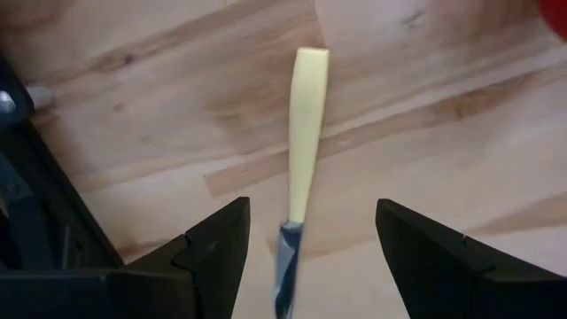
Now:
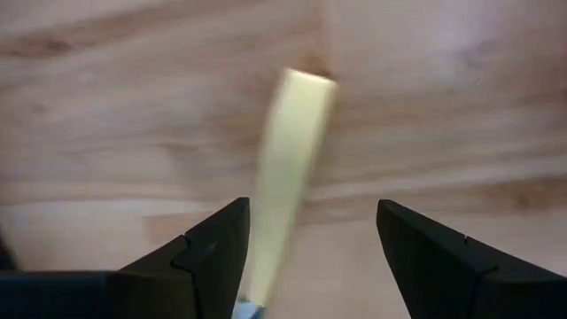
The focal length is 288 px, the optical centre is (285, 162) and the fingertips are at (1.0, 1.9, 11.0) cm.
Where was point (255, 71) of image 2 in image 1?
[273, 53]
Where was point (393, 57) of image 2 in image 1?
[363, 28]
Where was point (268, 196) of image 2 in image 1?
[297, 141]
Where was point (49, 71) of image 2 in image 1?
[123, 78]
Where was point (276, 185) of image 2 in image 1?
[301, 132]
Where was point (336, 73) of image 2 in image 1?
[328, 44]
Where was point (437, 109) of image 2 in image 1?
[396, 59]
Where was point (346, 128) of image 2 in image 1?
[341, 81]
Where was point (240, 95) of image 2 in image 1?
[265, 71]
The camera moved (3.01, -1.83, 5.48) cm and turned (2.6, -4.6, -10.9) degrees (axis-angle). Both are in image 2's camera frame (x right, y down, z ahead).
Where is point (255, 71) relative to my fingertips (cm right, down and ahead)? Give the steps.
In image 1: (273, 53)
Lens distortion: small
Corrected for the turn = (273, 53) rotated by (-2.6, 4.6, 10.9) degrees = (315, 69)
Parallax in x = 315 - 255 = 60 px
Pixels from centre = 315 - 285 = 30 px
Depth = (focal length * move right - pixels from centre * move ahead) / parallax = (288 * 3.01 - 30 * 5.48) / 60 = (866.88 - 164.4) / 60 = 702.48 / 60 = 11.7 cm
Right of the camera = (x - centre x) * depth / focal length = (255 - 285) * 11.7 / 288 = -1.2 cm
Down from the camera = (y - centre y) * depth / focal length = (71 - 162) * 11.7 / 288 = -3.7 cm
Offset = (right, down, depth) - fingertips = (-1.2, -3.7, 11.7) - (1.0, 1.9, 11.0) = (-2.2, -5.6, 0.7) cm
Between the fingers? no
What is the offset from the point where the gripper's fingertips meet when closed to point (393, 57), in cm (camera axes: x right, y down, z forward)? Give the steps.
In image 1: (363, 28)
Lens distortion: small
Corrected for the turn = (363, 28) rotated by (-2.6, 4.6, 10.9) degrees = (410, 59)
Parallax in x = 410 - 393 = 17 px
Pixels from centre = 410 - 285 = 125 px
Depth = (focal length * move right - pixels from centre * move ahead) / parallax = (288 * 3.01 - 125 * 5.48) / 17 = (866.88 - 685) / 17 = 181.88 / 17 = 10.7 cm
Right of the camera = (x - centre x) * depth / focal length = (393 - 285) * 10.7 / 288 = 4.0 cm
Down from the camera = (y - centre y) * depth / focal length = (57 - 162) * 10.7 / 288 = -3.9 cm
Offset = (right, down, depth) - fingertips = (4.0, -3.9, 10.7) - (1.0, 1.9, 11.0) = (3.0, -5.8, -0.3) cm
Between the fingers? no
